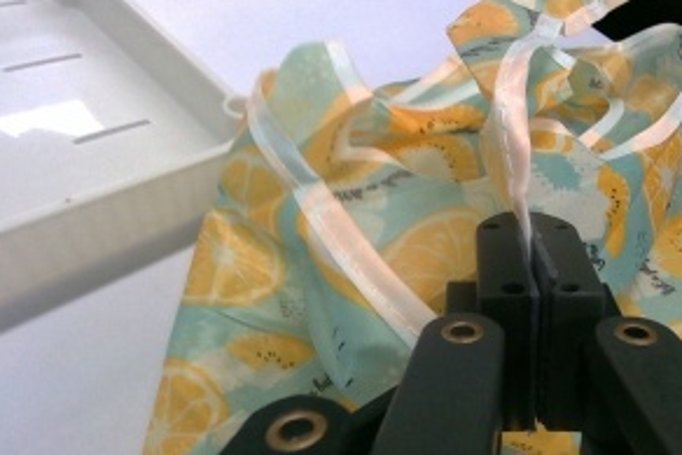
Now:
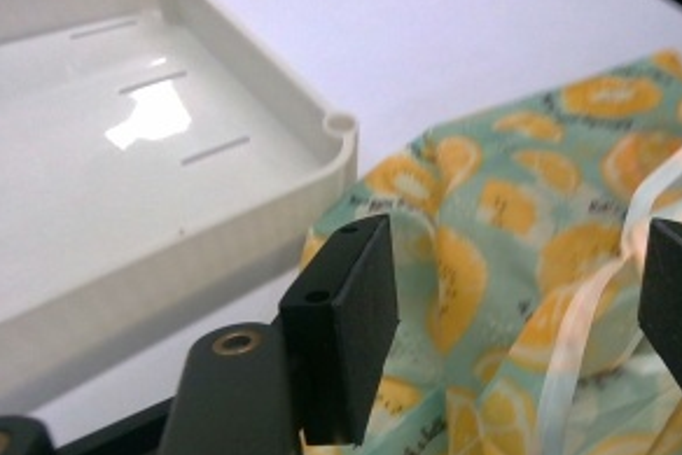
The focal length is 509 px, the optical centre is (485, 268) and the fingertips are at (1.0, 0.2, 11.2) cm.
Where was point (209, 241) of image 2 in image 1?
[98, 209]
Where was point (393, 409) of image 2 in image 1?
[285, 363]
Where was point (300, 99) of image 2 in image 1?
[200, 82]
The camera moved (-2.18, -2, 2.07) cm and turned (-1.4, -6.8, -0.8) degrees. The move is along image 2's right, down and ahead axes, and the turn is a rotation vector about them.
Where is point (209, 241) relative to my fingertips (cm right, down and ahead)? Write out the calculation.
Match in image 1: (98, 209)
Lens distortion: small
Without the rotation = (98, 209) rotated by (1.4, 6.8, 0.8) degrees = (186, 197)
Shift in y = 197 - 241 = -44 px
Pixels from centre = 197 - 268 = -71 px
Depth = (focal length × move down - pixels from centre × move ahead) / shift = (509 × (-2) - (-71) × 2.07) / (-44) = (-1018 - (-146.97)) / (-44) = -871.03 / (-44) = 19.8 cm
Right of the camera ≈ -10.9 cm
Down from the camera ≈ -1.1 cm
Offset = (right, down, depth) - fingertips = (-10.9, -1.1, 19.8) - (1.0, 0.2, 11.2) = (-11.9, -1.3, 8.6) cm
Between the fingers? no
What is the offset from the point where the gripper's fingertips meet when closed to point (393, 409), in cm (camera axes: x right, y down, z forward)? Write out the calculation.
Match in image 1: (285, 363)
Lens distortion: small
Without the rotation = (285, 363) rotated by (1.4, 6.8, 0.8) degrees = (351, 345)
Shift in y = 345 - 409 = -64 px
Pixels from centre = 345 - 268 = 77 px
Depth = (focal length × move down - pixels from centre × move ahead) / shift = (509 × (-2) - 77 × 2.07) / (-64) = (-1018 - 159.39) / (-64) = -1177.39 / (-64) = 18.4 cm
Right of the camera = (x - centre x) × depth / focal length = (393 - 485) × 18.4 / 509 = -3.3 cm
Down from the camera = (y - centre y) × depth / focal length = (409 - 268) × 18.4 / 509 = 5.1 cm
Offset = (right, down, depth) - fingertips = (-3.3, 5.1, 18.4) - (1.0, 0.2, 11.2) = (-4.3, 4.9, 7.2) cm
Between the fingers? no
